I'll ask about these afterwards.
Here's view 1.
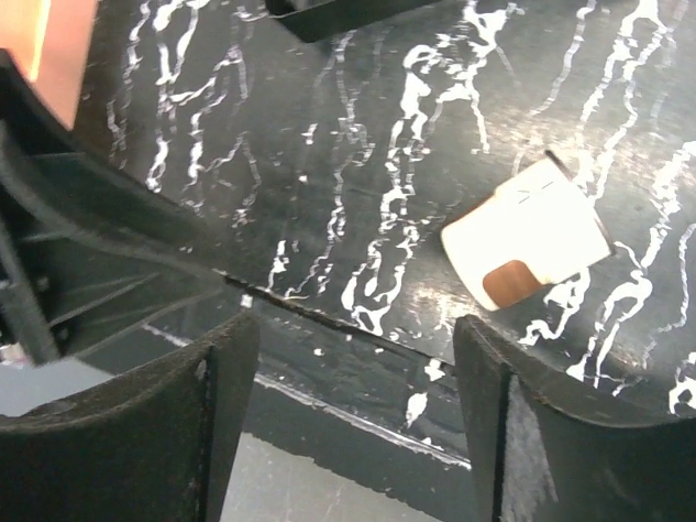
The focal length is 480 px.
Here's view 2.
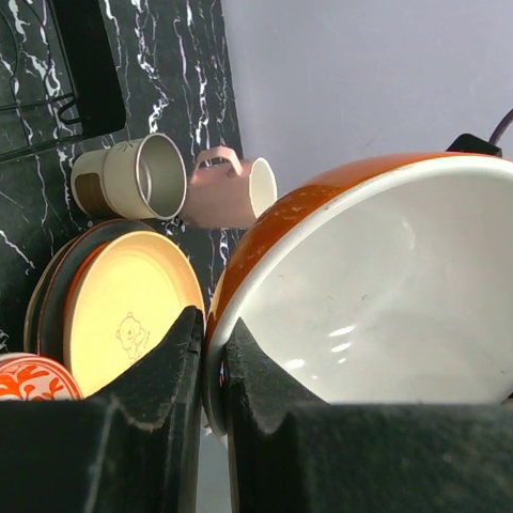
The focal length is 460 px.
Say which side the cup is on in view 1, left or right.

right

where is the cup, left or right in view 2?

left

